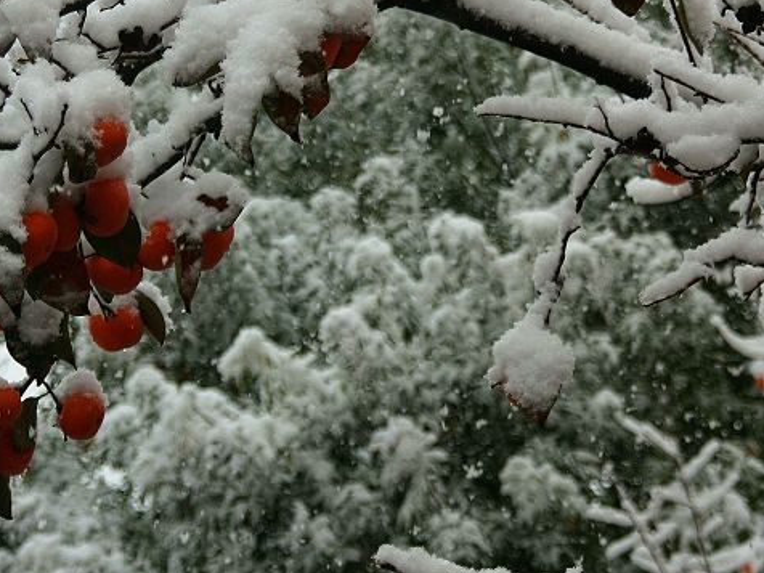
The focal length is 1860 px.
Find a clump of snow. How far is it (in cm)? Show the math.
Pixel: (532, 365)
Edges: (522, 320), (541, 411)
Size in the image = sqrt((541 - 522)^2 + (411 - 320)^2) = 93 px
True size ≈ 7.7 cm
Depth = focal length * true size / size in the image = 1860 * 7.7 / 93 = 154.0 cm
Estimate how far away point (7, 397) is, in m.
1.476
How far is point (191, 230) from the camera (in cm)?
149.4
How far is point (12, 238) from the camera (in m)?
1.327
